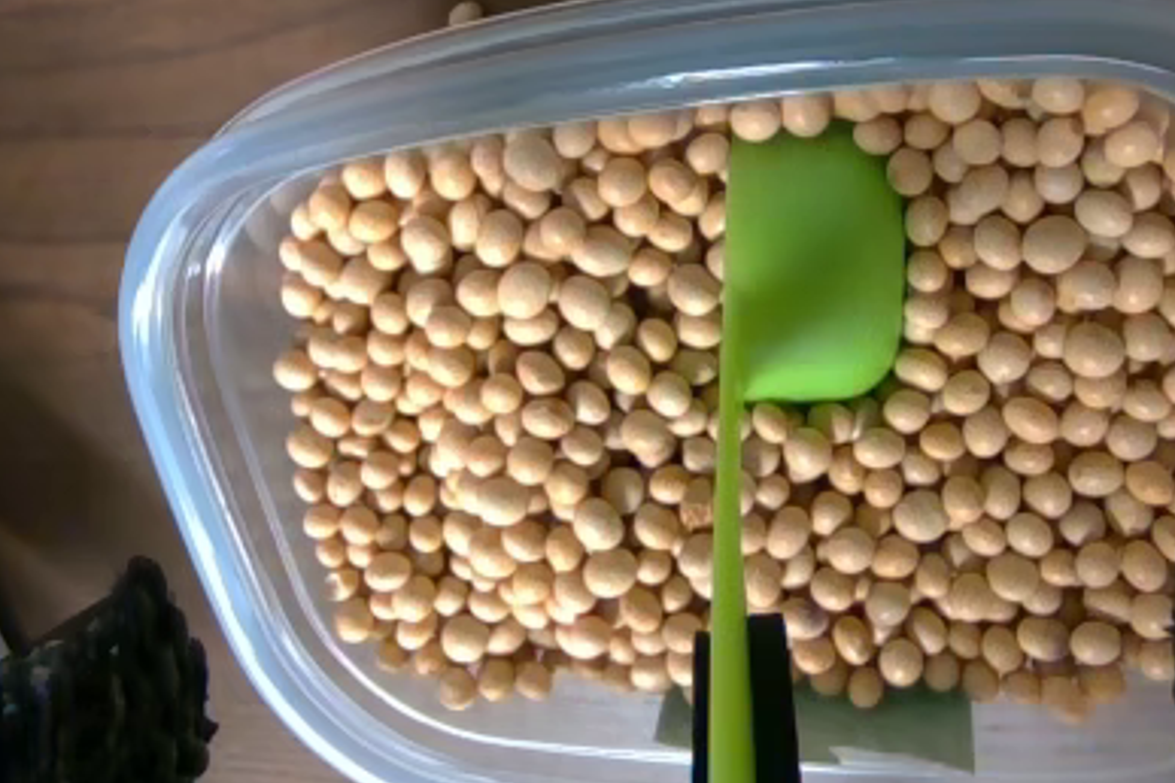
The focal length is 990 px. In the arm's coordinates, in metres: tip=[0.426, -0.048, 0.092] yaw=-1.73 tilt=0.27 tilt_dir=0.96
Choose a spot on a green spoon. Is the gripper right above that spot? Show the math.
Green spoon: pixel (818, 280)
Spot straight below the gripper: (737, 412)
Gap right in the picture ≈ 0.011 m
Gap up in the picture ≈ 0.021 m
Picture right, in the arm's axes = (cos(yaw), sin(yaw)) = (cos(-1.73), sin(-1.73)) = (-0.159, -0.987)
Picture up, in the arm's axes = (-sin(yaw), cos(yaw)) = (0.987, -0.159)
Move = gap right × picture right + gap up × picture up = 0.011 × (-0.159, -0.987) + 0.021 × (0.987, -0.159) = (0.019, -0.014) m
Goal = tip + move = (0.426, -0.048) + (0.019, -0.014) = (0.445, -0.062) m
Distance to move = √(0.019² + (-0.014)²) = 0.024 m
Lined up (within 0.02 m)? 0.024 ≥ 0.02, so no
